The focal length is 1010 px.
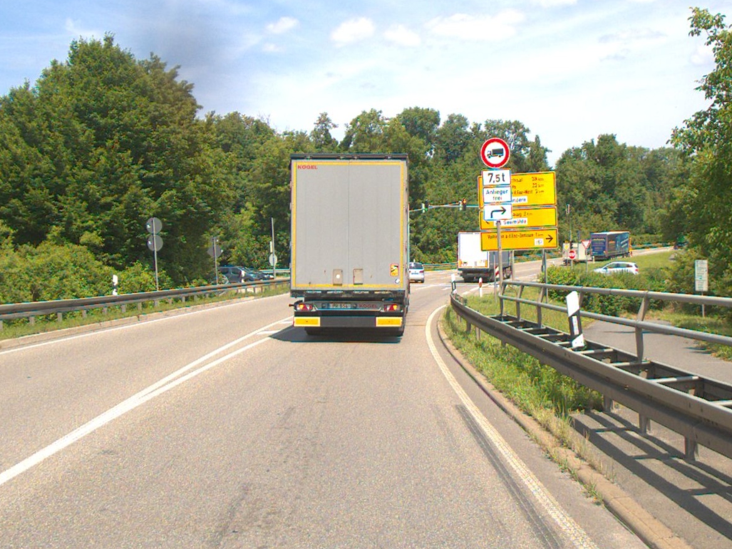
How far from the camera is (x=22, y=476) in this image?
7652mm

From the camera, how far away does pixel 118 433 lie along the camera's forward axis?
31.4 feet

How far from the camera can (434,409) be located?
11.4 m

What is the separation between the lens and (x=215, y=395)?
1266cm

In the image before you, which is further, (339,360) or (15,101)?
(15,101)

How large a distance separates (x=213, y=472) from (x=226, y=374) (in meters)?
7.29

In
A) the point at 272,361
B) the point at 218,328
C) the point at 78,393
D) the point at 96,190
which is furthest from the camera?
the point at 96,190

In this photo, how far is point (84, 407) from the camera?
11259mm

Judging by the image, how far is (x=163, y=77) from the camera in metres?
46.3

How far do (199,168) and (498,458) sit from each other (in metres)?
40.1

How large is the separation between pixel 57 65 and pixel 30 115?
14.5 ft

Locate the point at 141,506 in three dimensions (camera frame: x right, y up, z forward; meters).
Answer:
(-1.49, -1.47, 6.71)

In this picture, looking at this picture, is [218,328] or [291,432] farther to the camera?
[218,328]

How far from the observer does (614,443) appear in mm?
8584

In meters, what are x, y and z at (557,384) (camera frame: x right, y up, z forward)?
(2.08, -1.13, 10.96)

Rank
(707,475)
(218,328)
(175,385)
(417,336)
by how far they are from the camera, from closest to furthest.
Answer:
(707,475) < (175,385) < (417,336) < (218,328)

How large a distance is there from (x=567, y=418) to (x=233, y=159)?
1705 inches

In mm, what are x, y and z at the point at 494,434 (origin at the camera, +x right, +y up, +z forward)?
(1231, -1464, 9672)

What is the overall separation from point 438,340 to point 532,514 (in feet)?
52.4

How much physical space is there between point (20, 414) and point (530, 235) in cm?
3056

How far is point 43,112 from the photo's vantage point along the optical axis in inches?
1611

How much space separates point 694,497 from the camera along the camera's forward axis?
6.54 metres

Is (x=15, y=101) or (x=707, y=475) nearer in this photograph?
(x=707, y=475)
